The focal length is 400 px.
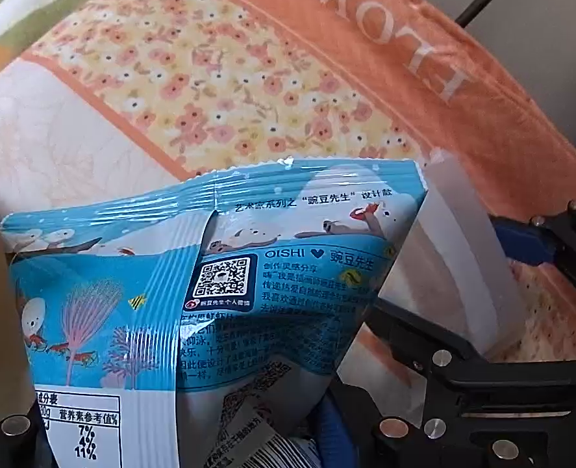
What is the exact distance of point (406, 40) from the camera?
0.646 feet

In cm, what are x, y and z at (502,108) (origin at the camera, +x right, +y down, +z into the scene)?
(11.8, -6.7, 18.6)

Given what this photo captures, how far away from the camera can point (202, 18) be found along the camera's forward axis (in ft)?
0.70

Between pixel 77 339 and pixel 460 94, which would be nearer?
pixel 77 339

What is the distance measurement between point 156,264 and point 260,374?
3.2 centimetres

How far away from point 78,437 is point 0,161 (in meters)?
0.15

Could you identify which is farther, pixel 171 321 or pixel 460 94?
pixel 460 94

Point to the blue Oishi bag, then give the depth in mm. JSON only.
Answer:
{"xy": [207, 320], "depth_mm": 71}

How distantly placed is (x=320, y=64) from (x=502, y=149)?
0.11m

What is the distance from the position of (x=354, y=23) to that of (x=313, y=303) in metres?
0.19

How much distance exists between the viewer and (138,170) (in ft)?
0.56

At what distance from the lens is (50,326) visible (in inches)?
2.94

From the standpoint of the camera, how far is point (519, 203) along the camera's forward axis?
7.91 inches

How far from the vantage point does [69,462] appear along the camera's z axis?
0.06m

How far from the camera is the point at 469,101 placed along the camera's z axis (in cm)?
19.2

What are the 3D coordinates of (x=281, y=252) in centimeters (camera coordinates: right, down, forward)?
(-0.1, 0.4, 7.9)

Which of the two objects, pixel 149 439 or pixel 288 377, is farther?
pixel 288 377

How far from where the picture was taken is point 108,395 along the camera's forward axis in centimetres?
6.8
